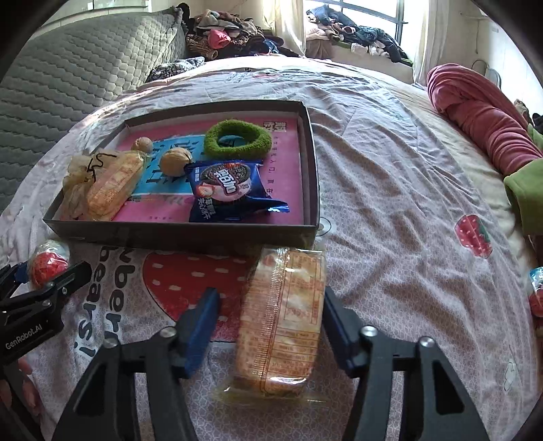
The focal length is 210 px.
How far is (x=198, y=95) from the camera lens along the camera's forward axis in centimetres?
34.8

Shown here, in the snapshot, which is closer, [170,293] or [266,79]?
[170,293]

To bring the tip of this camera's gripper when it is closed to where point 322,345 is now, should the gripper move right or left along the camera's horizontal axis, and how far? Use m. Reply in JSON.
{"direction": "right", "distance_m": 0.028}

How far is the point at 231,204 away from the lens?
0.137 meters

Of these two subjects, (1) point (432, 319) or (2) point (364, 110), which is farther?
(2) point (364, 110)

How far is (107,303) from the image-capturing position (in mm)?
121

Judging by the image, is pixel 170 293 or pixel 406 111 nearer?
pixel 170 293

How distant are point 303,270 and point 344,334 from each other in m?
0.043

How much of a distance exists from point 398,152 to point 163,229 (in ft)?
0.946

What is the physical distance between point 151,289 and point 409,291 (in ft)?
0.595

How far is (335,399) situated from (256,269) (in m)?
0.086

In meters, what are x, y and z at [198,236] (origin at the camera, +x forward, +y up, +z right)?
(0.130, 0.000, -0.046)

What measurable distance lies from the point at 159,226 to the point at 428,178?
29.1 cm

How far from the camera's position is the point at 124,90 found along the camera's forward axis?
61.7cm

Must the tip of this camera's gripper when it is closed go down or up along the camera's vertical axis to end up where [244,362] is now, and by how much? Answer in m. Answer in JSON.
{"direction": "down", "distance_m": 0.019}

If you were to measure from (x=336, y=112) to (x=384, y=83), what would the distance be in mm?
728

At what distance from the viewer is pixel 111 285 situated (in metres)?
0.130

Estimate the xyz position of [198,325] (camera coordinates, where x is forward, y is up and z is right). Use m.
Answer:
(0.082, -0.039, -0.031)

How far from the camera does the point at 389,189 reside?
0.590ft

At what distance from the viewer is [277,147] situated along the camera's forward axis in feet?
0.722

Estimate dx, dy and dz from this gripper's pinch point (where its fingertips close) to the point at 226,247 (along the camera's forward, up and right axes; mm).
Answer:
(6, 30, -29)

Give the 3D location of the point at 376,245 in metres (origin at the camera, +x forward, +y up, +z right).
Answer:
(0.144, -0.006, 0.081)

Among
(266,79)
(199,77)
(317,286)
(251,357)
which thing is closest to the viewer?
(251,357)

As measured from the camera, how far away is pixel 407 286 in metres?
0.121

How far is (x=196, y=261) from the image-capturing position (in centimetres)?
14.3

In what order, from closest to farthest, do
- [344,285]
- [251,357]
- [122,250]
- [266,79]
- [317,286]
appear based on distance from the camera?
[251,357], [317,286], [344,285], [122,250], [266,79]

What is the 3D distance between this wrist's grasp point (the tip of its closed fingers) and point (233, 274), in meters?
0.029
